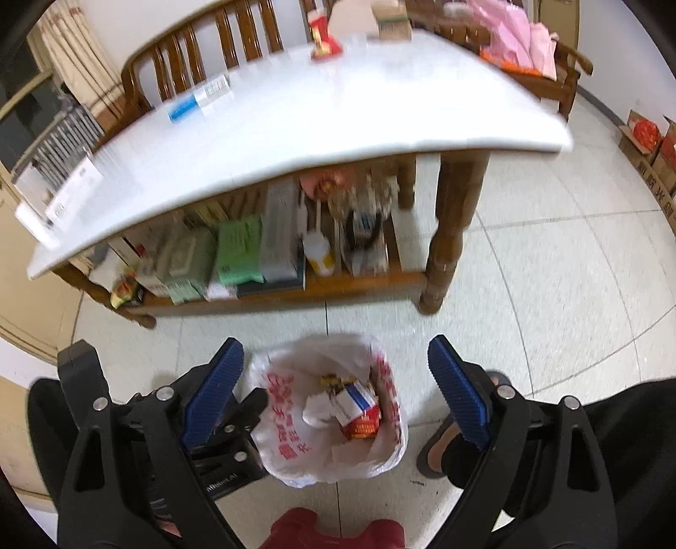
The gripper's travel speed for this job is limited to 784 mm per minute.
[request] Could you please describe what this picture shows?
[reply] A wrist or hand-held camera looks past dark gripper parts at a room with a white-topped wooden table, assorted items on the shelf beneath it, and a bin lined with a white plastic bag on the tiled floor.
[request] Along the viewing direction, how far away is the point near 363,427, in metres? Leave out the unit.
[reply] 0.448
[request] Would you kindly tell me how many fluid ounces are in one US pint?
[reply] There are 16 US fluid ounces in one US pint.
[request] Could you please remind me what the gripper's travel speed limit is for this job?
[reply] The travel speed limit is 784 mm per minute.
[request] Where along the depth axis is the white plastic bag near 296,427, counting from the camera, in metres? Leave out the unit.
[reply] 0.437
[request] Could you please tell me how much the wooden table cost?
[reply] I'm sorry, but the table's price can't be told from a photo.
